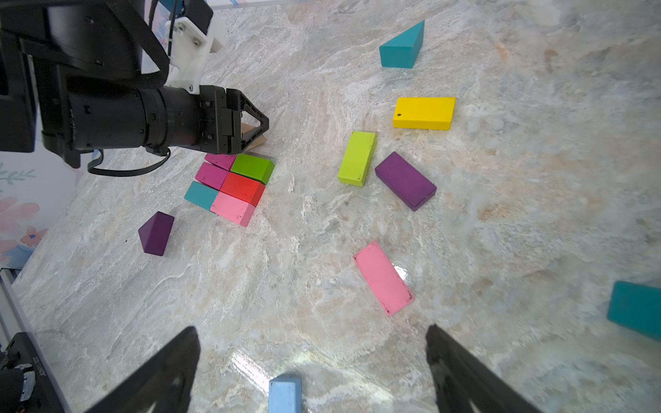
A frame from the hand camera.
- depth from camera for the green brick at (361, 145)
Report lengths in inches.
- 10.7in or so.
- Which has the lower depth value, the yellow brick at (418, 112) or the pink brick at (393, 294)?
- The pink brick sits closer.
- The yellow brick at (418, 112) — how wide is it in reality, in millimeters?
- 34mm
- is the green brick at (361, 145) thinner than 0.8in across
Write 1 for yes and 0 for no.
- 0
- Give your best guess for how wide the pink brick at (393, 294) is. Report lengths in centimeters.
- I'd say 2.8cm.
